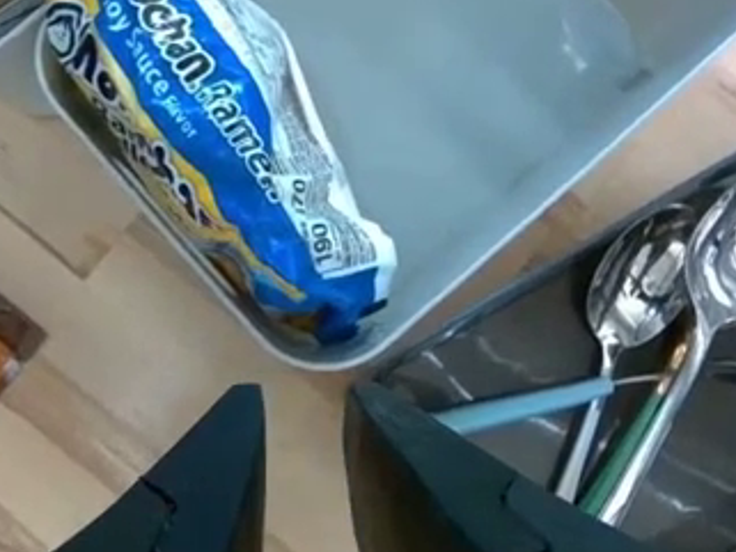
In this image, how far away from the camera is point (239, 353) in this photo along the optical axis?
0.918ft

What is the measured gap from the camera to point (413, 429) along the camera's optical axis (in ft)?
0.291

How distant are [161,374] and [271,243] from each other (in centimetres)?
13.9

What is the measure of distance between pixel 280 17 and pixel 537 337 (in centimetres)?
15.9

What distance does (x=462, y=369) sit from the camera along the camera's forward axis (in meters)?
0.288

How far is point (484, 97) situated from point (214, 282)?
0.148 metres

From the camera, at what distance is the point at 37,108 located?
0.275 m

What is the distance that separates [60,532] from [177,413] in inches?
2.51

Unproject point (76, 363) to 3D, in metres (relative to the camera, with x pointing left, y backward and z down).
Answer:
(0.112, -0.273, 0.033)

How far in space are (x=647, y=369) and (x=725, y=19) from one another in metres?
0.119

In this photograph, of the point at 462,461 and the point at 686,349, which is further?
the point at 686,349

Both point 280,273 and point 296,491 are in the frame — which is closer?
point 280,273

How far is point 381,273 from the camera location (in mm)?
216

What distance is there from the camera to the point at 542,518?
0.068 m

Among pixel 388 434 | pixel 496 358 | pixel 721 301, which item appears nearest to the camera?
pixel 388 434

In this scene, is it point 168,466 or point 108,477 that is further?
point 108,477

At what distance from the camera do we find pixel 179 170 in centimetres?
17.2

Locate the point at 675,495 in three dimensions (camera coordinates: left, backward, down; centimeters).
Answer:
(-11.0, -29.1, 8.1)

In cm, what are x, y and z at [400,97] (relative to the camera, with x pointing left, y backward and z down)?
(-1.1, -29.6, -6.9)

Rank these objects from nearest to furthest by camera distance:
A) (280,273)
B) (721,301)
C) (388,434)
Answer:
(388,434)
(280,273)
(721,301)

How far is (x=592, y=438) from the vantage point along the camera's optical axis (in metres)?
0.286

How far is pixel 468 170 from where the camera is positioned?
294mm

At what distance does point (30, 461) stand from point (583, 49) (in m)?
0.264
